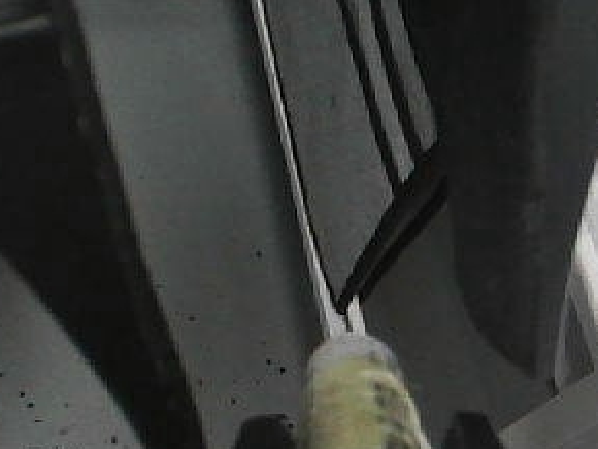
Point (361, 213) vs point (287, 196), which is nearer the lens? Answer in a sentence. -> When point (361, 213) and point (287, 196) are compared by distance to the camera, the closer is point (361, 213).
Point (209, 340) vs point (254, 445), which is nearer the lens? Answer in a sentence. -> When point (209, 340) and point (254, 445) are compared by distance to the camera, the closer is point (254, 445).
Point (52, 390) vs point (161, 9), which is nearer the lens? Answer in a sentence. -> When point (52, 390) and point (161, 9) are compared by distance to the camera, the closer is point (52, 390).
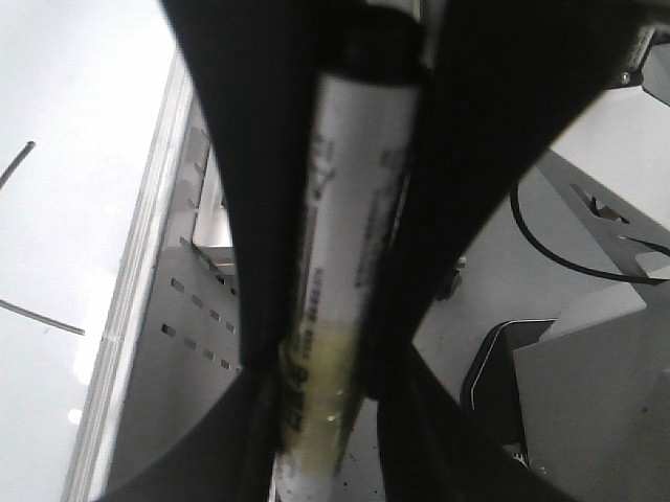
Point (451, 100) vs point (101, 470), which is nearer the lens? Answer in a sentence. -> When point (451, 100) and point (101, 470) are compared by distance to the camera, the closer is point (451, 100).
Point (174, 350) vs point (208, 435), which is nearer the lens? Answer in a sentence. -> When point (174, 350) and point (208, 435) are compared by distance to the camera, the closer is point (208, 435).
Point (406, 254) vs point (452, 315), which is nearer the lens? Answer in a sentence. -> When point (406, 254) and point (452, 315) are compared by distance to the camera, the closer is point (406, 254).
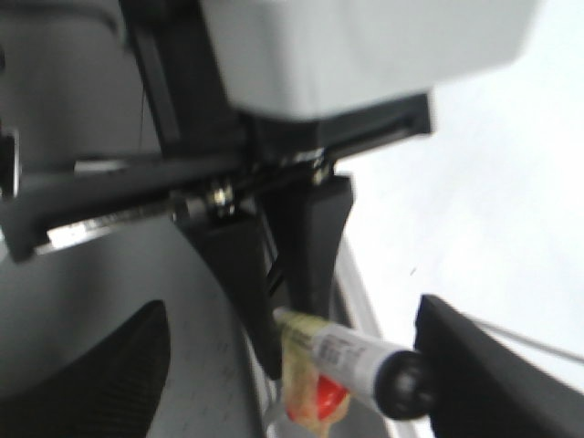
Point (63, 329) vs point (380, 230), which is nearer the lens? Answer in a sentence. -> When point (63, 329) and point (380, 230) are compared by distance to the camera, the closer is point (380, 230).
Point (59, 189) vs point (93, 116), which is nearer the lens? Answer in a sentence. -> When point (59, 189) and point (93, 116) are compared by distance to the camera, the closer is point (59, 189).
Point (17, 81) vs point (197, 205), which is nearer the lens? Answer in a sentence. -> When point (17, 81) and point (197, 205) are compared by distance to the camera, the closer is point (197, 205).
